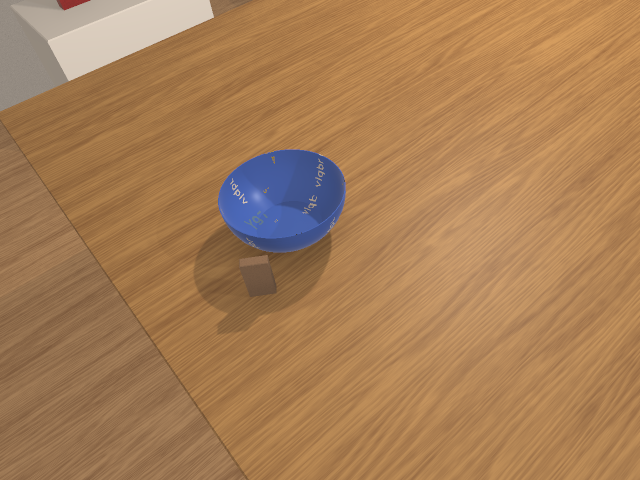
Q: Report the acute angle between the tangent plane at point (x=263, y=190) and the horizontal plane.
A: ~50 deg
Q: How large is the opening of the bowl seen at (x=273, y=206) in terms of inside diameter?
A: ~6.3 inches
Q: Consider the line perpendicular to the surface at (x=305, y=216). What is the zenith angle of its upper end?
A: ~0 deg
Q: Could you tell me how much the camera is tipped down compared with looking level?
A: ~48 deg
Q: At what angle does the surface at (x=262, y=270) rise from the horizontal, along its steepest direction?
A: ~90 deg
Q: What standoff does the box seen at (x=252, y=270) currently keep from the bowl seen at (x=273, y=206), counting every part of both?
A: ~0.6 inches
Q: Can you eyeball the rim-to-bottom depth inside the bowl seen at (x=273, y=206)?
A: ~2.5 inches
